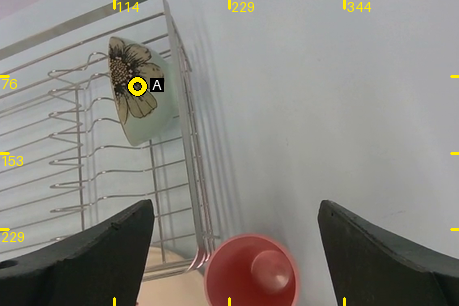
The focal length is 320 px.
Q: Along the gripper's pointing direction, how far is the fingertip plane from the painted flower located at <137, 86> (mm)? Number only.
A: 172
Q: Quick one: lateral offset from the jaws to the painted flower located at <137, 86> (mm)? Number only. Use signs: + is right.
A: -93
